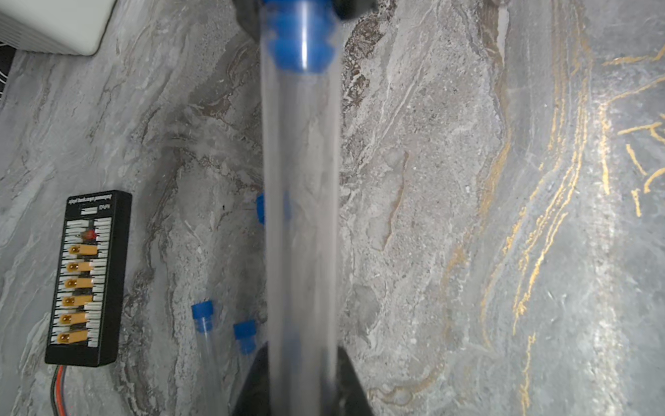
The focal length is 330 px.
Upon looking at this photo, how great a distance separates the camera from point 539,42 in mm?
227

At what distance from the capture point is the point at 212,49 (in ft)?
1.02

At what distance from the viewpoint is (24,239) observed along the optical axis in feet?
1.16

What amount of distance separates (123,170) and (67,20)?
0.559 ft

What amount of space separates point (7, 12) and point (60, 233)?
20.8cm

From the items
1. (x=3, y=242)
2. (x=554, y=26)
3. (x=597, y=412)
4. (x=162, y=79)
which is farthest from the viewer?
(x=3, y=242)

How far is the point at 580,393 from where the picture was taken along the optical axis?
0.20m

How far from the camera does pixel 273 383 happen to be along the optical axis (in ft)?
0.24

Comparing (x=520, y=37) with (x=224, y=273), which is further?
(x=224, y=273)

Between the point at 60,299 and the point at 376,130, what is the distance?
12.42 inches

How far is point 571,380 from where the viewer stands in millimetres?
201

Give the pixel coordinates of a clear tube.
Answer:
(300, 185)

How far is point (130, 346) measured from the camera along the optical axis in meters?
0.29

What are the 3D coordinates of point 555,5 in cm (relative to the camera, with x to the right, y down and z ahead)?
(15.0, -12.9, 22.7)

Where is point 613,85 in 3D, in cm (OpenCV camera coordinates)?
(17.2, -7.1, 21.3)

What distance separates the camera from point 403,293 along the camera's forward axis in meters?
0.23

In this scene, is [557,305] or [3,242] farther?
[3,242]

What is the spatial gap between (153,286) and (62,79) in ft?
0.96
